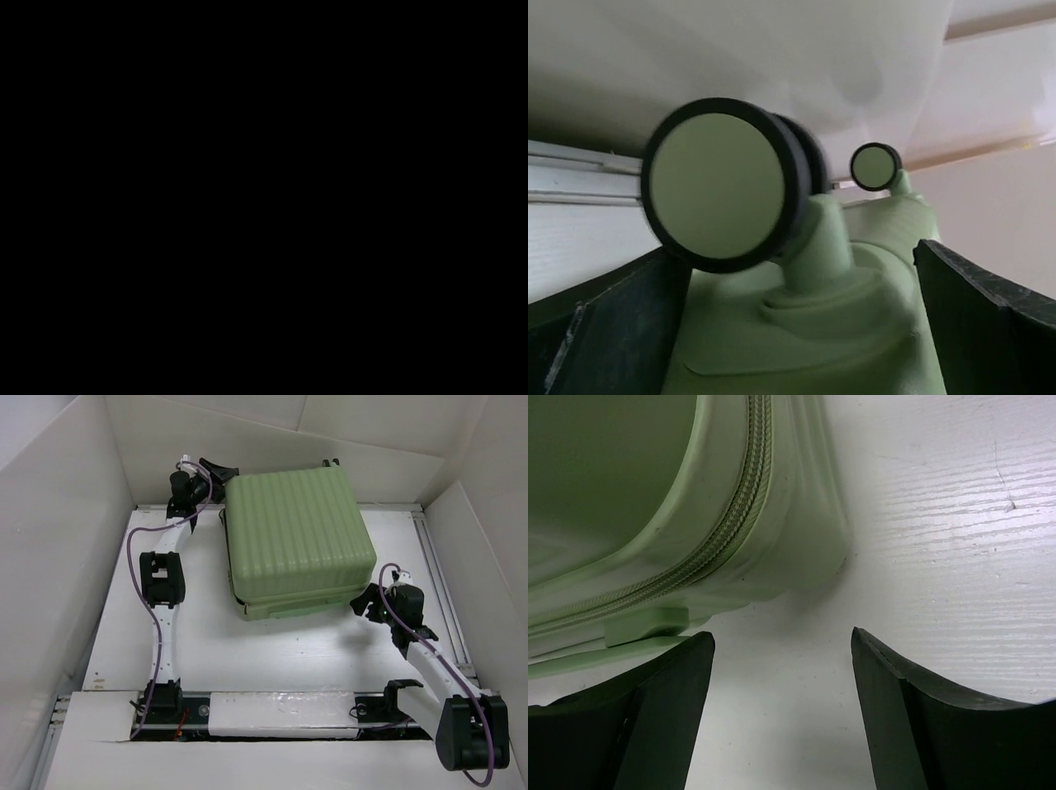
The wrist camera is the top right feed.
What distance lies between the shell @ (805, 381) and the tips of the gripper? (Unit: millimetres)
47 mm

